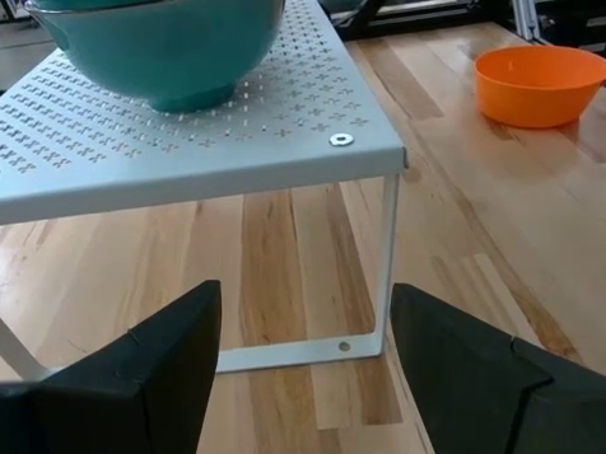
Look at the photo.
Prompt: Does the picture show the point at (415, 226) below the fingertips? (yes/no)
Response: no

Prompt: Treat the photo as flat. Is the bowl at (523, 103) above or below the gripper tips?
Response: above

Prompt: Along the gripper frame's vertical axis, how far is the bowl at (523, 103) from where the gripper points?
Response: 3.8 cm up

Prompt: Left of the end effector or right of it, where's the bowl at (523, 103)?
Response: right

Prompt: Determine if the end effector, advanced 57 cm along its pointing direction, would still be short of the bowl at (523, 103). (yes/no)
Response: no

